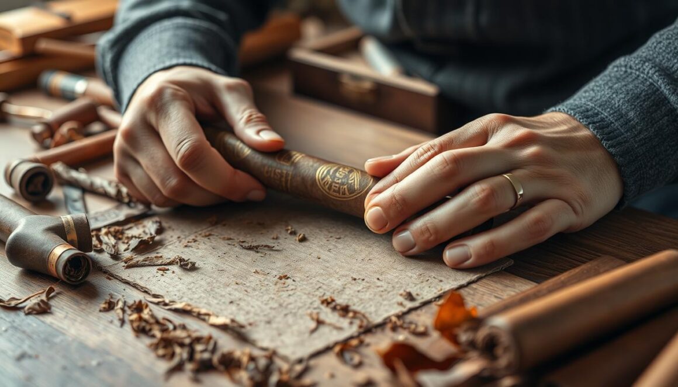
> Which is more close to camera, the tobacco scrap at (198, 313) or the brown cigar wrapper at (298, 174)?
the tobacco scrap
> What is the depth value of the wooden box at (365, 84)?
859 mm
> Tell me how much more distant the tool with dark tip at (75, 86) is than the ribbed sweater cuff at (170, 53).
123 mm
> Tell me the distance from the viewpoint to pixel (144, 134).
679 mm
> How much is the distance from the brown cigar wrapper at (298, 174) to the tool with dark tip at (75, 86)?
296 mm
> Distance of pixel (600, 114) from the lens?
633 mm
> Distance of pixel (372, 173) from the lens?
627 mm
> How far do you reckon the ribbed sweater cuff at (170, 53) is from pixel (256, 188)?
133 mm
